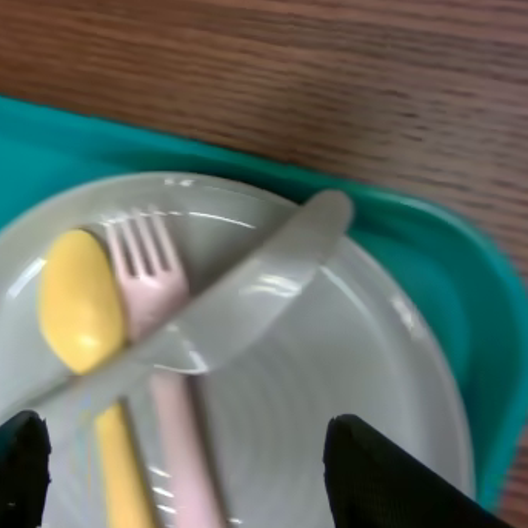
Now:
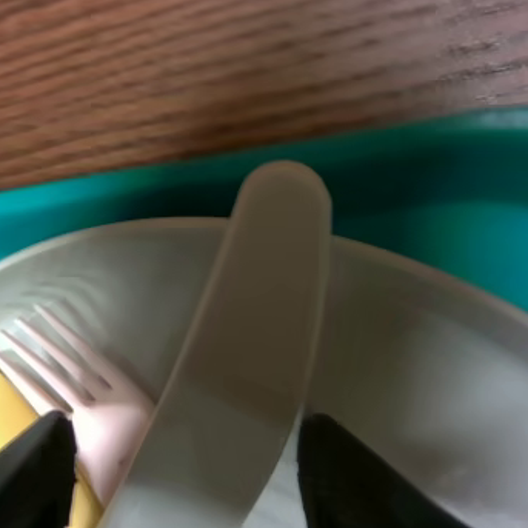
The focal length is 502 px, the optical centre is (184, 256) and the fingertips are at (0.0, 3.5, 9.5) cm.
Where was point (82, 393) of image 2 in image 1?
[150, 267]
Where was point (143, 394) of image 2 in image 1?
[187, 279]
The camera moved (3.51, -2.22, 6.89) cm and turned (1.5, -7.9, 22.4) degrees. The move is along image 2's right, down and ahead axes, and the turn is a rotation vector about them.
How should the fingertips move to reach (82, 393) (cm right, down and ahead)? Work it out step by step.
In image 1: (150, 267)
Lens distortion: small
Corrected for the turn = (150, 267) rotated by (-1.5, 7.9, -22.4) degrees = (227, 279)
Shift in x = 227 - 82 = 145 px
Pixels from centre = 227 - 184 = 43 px
Depth = (focal length * move right - pixels from centre * move ahead) / shift = (502 * 3.51 - 43 * 6.89) / 145 = (1762.02 - 296.27) / 145 = 1465.75 / 145 = 10.1 cm
Right of the camera = (x - centre x) * depth / focal length = (82 - 184) * 10.1 / 502 = -2.1 cm
Down from the camera = (y - centre y) * depth / focal length = (393 - 256) * 10.1 / 502 = 2.8 cm
From the fingertips = (right, down, depth) - fingertips = (-2.1, 2.8, 10.1) - (0.0, 3.5, 9.5) = (-2.1, -0.7, 0.6) cm
Would the fingertips close on that exact spot? maybe
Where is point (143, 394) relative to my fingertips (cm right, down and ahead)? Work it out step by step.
In image 1: (187, 279)
Lens distortion: small
Corrected for the turn = (187, 279) rotated by (-1.5, 7.9, -22.4) degrees = (266, 276)
Shift in x = 266 - 143 = 123 px
Pixels from centre = 266 - 184 = 82 px
Depth = (focal length * move right - pixels from centre * move ahead) / shift = (502 * 3.51 - 82 * 6.89) / 123 = (1762.02 - 564.98) / 123 = 1197.04 / 123 = 9.7 cm
Right of the camera = (x - centre x) * depth / focal length = (143 - 184) * 9.7 / 502 = -0.8 cm
Down from the camera = (y - centre y) * depth / focal length = (394 - 256) * 9.7 / 502 = 2.7 cm
From the fingertips = (right, down, depth) - fingertips = (-0.8, 2.7, 9.7) - (0.0, 3.5, 9.5) = (-0.8, -0.8, 0.2) cm
Would the fingertips close on that exact spot? maybe
